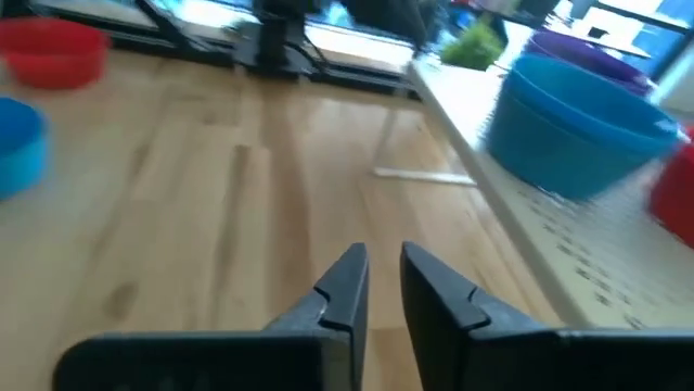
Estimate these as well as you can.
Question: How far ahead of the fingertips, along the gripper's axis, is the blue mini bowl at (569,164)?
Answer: 11.7 centimeters.

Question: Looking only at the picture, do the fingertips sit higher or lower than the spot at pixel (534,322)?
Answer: Higher.

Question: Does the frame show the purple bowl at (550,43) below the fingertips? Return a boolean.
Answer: False.

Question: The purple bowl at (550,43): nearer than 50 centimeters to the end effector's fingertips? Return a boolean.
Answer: True

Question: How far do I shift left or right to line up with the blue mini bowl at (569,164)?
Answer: Right: 12.5 centimeters.

